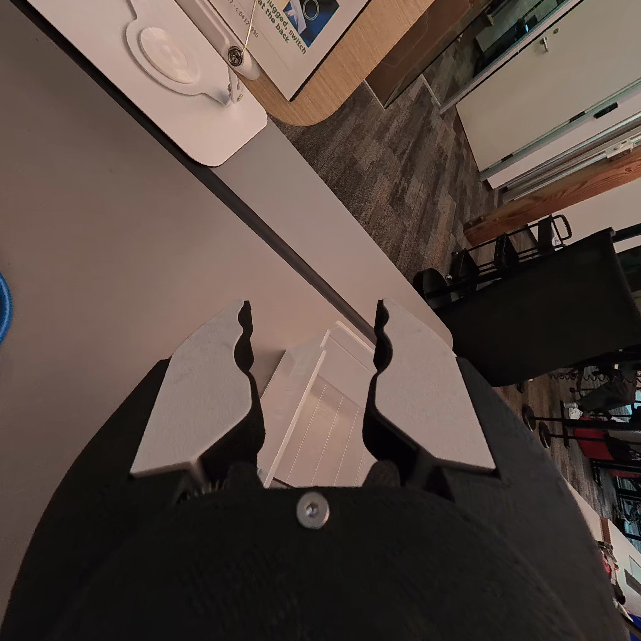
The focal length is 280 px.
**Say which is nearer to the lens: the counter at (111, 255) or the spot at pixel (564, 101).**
The counter at (111, 255).

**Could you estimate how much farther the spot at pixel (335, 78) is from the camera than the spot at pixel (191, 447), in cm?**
Around 15.7 cm.

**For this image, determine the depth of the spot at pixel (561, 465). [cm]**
Around 303.8 cm.

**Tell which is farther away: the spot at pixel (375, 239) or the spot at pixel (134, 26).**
The spot at pixel (375, 239).

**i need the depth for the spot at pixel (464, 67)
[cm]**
Around 416.2 cm.

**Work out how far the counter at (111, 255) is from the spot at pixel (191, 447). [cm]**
Around 26.1 cm.

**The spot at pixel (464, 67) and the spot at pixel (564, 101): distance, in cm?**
Around 209.0 cm.

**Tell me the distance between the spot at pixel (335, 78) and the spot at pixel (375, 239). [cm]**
Around 160.3 cm.

